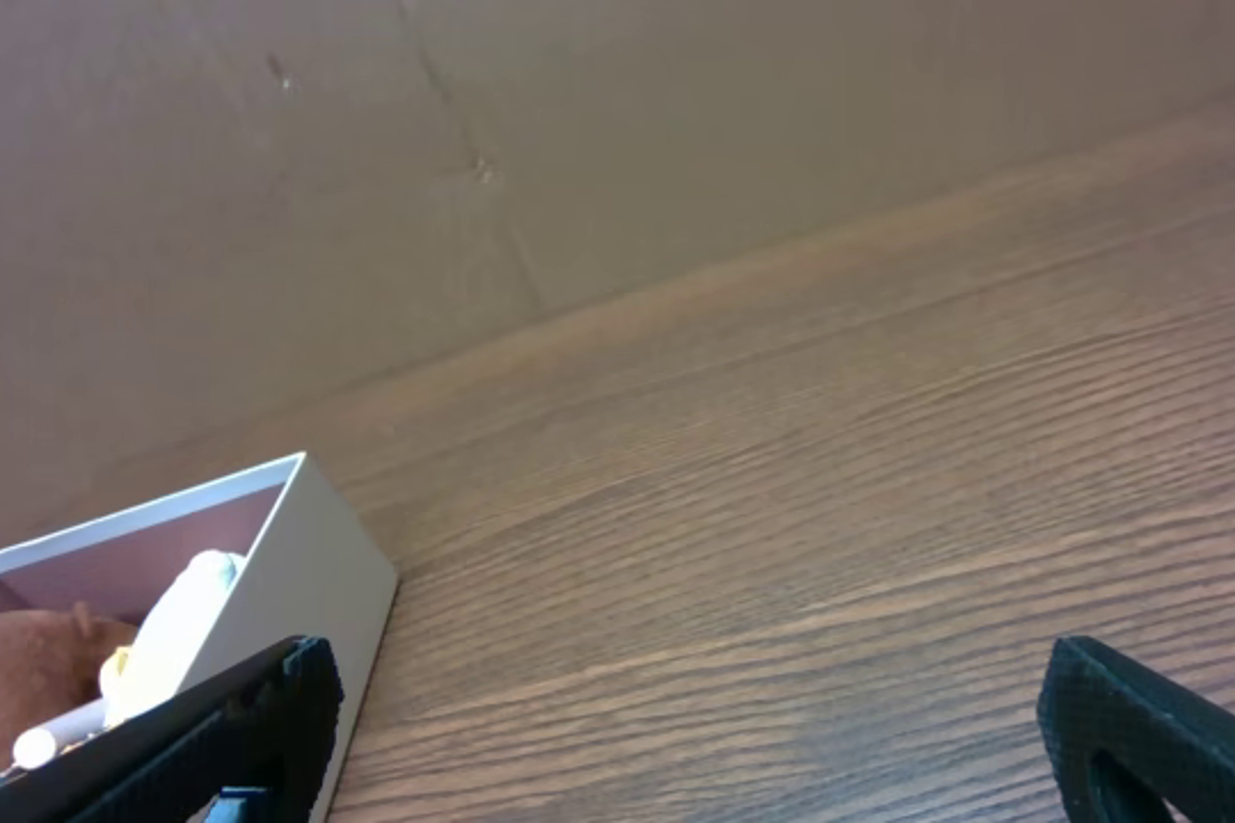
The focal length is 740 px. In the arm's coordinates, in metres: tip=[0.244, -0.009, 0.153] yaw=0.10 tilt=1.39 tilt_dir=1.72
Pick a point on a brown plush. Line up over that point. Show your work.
Brown plush: at (33, 652)
Going straight down, the gripper lands: below the image
Offset right in the image: about -0.335 m
Offset up in the image: about 0.147 m
Image right, in the arm's axes = (cos(yaw), sin(yaw)) = (cos(0.10), sin(0.10)) = (0.995, 0.100)
Image up, in the arm's axes = (-sin(yaw), cos(yaw)) = (-0.100, 0.995)
Move = offset right * image right + offset up * image up = -0.335 * (0.995, 0.100) + 0.147 * (-0.100, 0.995) = (-0.348, 0.113) m
Goal = tip + move = (0.244, -0.009) + (-0.348, 0.113) = (-0.104, 0.104) m
Distance to move = sqrt((-0.348)^2 + 0.113^2) = 0.366 m
Lined up already (within 0.02 m)? 0.366 >= 0.02, so no
